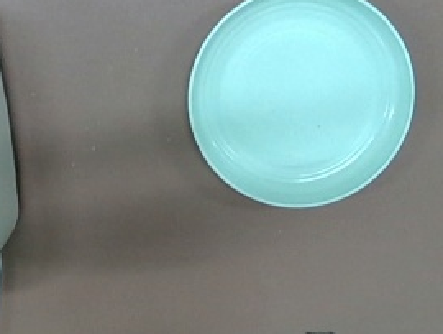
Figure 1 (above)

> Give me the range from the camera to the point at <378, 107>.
Roughly 58.7 cm
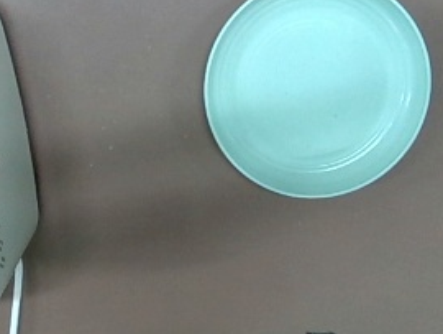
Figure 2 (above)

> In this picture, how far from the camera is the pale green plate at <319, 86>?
Roughly 58.0 cm
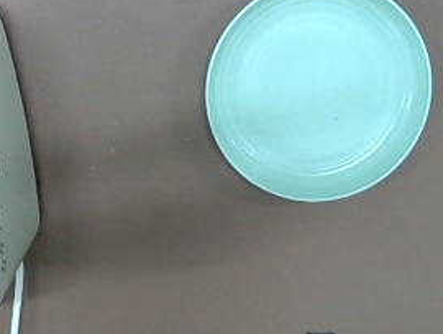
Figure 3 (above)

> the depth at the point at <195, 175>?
Roughly 59.7 cm
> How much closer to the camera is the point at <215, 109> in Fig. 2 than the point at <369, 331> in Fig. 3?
8.9 cm
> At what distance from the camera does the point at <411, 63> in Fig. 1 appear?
Roughly 58.6 cm
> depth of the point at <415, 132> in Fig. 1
Roughly 60.5 cm
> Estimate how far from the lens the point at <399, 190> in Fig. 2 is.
Roughly 62.0 cm
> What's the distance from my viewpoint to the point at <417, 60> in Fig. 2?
Roughly 57.0 cm
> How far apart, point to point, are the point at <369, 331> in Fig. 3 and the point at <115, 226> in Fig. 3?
Roughly 27.0 cm
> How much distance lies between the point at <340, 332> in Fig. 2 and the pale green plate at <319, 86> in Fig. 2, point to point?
Roughly 24.7 cm
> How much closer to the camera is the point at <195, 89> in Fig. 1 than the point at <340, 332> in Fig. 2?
9.5 cm
